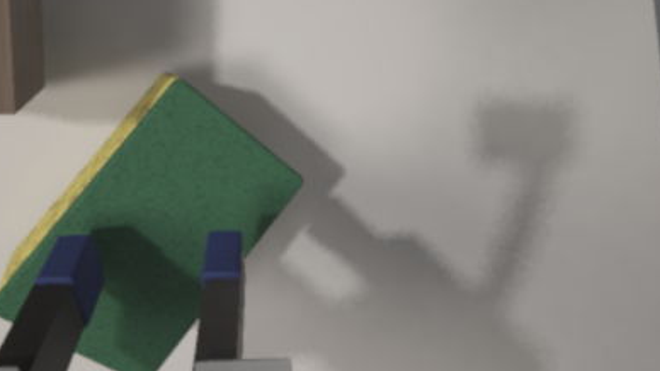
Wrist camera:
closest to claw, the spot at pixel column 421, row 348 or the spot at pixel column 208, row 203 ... spot at pixel column 208, row 203
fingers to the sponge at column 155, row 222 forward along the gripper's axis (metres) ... 0.014
